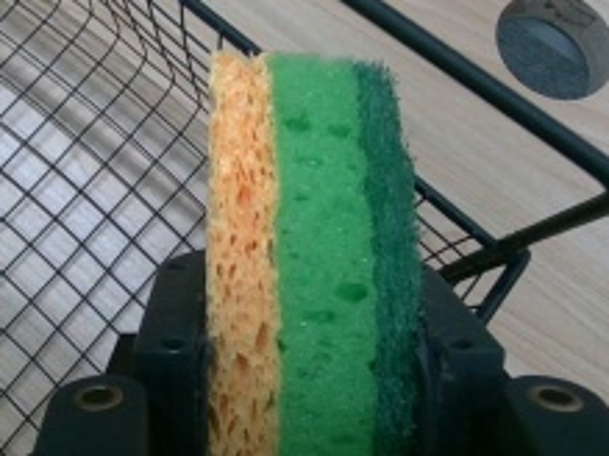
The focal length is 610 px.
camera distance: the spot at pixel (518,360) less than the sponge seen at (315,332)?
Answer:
No
